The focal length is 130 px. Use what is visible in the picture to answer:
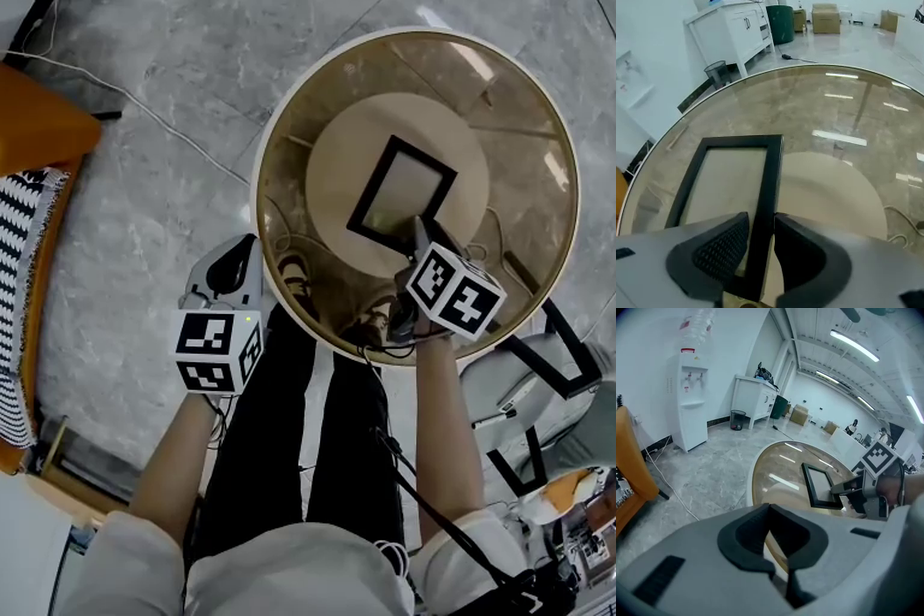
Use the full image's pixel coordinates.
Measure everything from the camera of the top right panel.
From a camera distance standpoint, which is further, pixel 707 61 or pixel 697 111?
pixel 707 61

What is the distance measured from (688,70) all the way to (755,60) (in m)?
0.947

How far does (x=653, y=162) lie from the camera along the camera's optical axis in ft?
0.675

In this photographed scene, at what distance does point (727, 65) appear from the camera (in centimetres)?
131.1

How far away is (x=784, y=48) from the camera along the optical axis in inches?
68.74

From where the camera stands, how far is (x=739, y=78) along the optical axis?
1.332m

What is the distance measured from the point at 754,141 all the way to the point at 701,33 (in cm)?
155.2

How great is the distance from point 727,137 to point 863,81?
0.303 meters

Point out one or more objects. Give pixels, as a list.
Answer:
- round glass table [877, 103]

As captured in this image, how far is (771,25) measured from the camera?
64.17 inches

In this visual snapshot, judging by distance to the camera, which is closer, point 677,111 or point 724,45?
point 677,111

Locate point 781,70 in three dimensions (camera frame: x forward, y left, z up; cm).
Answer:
(28.0, -2.8, 19.5)

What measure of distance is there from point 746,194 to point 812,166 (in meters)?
0.317

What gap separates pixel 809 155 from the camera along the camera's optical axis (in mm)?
420

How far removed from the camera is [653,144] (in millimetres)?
965

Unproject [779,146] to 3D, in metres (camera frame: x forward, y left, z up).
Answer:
(0.144, -0.011, 0.008)

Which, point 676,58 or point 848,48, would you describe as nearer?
point 676,58

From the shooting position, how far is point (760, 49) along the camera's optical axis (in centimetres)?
138.2
